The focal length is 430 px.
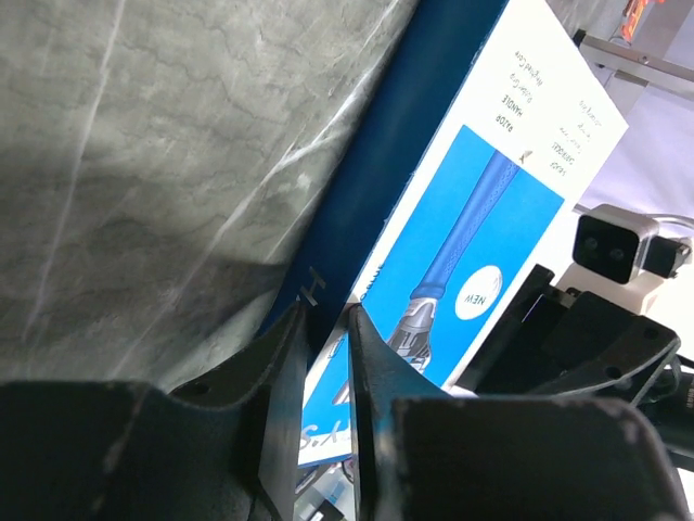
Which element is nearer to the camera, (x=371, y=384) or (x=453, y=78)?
(x=371, y=384)

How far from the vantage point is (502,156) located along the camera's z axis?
5.96 inches

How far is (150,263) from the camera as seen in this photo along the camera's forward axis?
101mm

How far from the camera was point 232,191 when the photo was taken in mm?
112

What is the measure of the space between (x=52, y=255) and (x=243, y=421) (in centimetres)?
5.0

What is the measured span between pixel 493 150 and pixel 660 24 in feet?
2.665

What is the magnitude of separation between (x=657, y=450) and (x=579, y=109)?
0.167 metres

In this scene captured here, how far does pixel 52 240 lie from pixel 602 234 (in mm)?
302

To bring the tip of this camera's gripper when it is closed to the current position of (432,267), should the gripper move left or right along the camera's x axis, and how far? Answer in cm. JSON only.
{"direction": "right", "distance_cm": 3.9}

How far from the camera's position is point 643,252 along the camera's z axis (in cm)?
26.6

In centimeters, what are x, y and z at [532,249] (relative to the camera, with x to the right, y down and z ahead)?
(9.0, -0.7, 20.3)

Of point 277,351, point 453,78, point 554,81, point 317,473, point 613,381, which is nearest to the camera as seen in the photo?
point 277,351

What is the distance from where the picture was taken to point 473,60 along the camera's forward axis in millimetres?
119

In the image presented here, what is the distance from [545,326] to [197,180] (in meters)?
0.260

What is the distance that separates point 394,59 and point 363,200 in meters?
0.048

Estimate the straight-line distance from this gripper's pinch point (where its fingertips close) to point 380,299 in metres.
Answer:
0.019

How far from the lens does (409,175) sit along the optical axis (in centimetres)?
13.0

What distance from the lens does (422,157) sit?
0.128 metres

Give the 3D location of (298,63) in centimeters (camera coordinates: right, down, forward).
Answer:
(-1.2, -5.0, 10.5)

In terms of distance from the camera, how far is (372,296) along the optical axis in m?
0.149

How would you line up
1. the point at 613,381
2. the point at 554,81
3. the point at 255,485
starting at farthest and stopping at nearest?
the point at 613,381
the point at 554,81
the point at 255,485

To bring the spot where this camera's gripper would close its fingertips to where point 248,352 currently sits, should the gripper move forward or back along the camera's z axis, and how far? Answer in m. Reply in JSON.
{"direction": "back", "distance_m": 0.051}

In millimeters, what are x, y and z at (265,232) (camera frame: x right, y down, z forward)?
(-26, -10, 135)

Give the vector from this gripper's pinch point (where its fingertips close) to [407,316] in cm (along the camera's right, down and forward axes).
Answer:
(3.1, 0.4, 2.1)

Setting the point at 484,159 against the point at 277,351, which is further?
the point at 484,159

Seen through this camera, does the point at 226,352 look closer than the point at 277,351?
No

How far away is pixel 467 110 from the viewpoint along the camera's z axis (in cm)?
12.8
